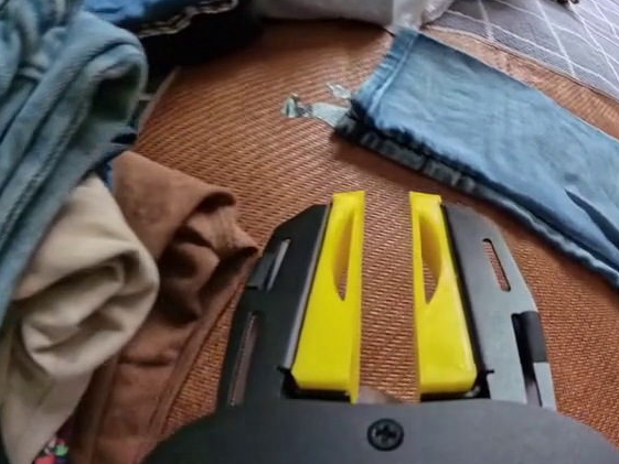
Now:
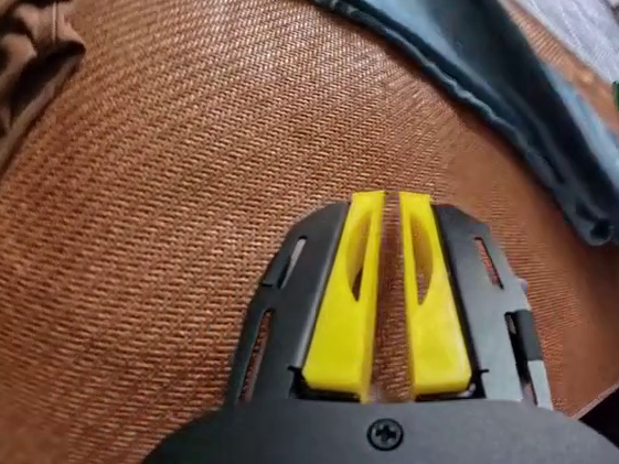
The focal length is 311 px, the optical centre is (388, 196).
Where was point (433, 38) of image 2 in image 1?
[539, 192]
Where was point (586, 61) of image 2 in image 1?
out of view
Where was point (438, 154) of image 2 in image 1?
[546, 310]
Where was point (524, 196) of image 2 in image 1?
out of view
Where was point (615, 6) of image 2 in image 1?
out of view
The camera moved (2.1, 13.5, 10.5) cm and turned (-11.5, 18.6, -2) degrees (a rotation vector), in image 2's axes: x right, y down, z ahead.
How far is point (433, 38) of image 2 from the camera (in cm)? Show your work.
Match in image 1: (539, 192)
Lens distortion: too large to triangulate
Estimated depth ≈ 43.2 cm
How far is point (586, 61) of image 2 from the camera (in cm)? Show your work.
Match in image 1: out of view, so can't triangulate
Estimated depth ≈ 108.4 cm
